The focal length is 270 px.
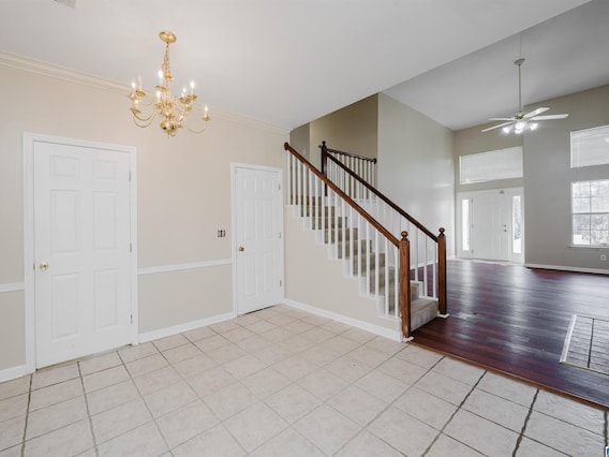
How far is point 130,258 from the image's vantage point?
294cm

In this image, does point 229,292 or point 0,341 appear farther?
point 229,292

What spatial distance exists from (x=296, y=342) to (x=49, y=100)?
3.47 meters

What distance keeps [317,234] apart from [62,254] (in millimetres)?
2920

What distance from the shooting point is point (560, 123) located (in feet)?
22.1

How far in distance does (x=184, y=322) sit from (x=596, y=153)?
8.93 meters

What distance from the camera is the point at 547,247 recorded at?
23.0 ft

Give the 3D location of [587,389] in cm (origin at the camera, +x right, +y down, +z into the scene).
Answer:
(216, 124, 223)

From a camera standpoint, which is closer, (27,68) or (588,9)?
(27,68)

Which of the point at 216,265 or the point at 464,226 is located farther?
the point at 464,226

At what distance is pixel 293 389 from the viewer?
2221 millimetres

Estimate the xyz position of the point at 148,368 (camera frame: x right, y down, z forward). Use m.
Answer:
(-1.48, 1.33, 2.52)

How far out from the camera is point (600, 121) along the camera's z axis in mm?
6319

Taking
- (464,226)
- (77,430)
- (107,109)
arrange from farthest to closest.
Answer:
(464,226) > (107,109) > (77,430)

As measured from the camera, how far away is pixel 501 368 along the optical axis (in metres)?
2.53

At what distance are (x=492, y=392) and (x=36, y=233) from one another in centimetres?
414

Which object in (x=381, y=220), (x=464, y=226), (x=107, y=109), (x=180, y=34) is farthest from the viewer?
(x=464, y=226)

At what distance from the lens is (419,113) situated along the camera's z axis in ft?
23.6

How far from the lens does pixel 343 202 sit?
399 centimetres

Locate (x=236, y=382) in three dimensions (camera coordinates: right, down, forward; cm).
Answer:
(-59, 131, 232)

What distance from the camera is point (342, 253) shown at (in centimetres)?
371

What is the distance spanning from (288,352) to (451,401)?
4.79 ft

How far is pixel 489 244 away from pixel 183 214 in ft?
27.9
